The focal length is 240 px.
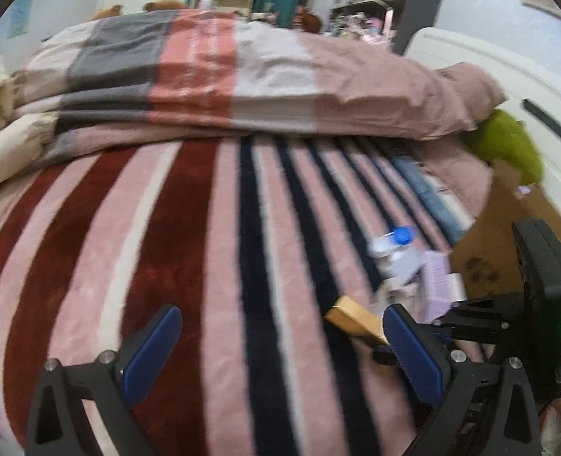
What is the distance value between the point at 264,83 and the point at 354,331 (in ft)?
1.401

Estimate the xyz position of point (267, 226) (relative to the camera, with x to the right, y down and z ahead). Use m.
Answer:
(-0.015, -0.001, 0.280)

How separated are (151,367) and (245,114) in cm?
42.5

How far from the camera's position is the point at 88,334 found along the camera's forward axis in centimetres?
14.1

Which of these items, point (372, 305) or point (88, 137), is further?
point (88, 137)

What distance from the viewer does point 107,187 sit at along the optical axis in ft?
0.887

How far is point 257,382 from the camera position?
0.509 feet

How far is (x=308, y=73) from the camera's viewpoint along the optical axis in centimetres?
40.8

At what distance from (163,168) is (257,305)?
0.254m

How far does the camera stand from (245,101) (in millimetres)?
387

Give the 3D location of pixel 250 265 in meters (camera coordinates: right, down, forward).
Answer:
(-0.030, 0.037, 0.236)

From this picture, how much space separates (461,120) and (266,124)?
0.469 metres

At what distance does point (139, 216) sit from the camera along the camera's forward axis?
24.8 cm

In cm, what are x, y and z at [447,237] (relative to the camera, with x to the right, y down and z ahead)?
(29.4, 1.5, 34.7)

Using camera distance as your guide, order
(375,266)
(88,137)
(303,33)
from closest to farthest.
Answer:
(375,266) → (88,137) → (303,33)

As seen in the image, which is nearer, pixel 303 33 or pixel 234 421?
pixel 234 421

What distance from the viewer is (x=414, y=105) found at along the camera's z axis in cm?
44.7

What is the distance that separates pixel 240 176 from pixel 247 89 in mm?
182

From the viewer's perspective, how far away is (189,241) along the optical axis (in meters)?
0.240

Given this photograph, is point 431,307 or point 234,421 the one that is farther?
point 431,307

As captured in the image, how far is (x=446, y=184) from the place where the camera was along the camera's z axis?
19.20 inches

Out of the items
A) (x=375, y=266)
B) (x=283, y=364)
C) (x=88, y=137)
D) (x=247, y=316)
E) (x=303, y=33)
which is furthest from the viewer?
(x=303, y=33)

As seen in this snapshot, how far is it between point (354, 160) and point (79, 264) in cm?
49.8
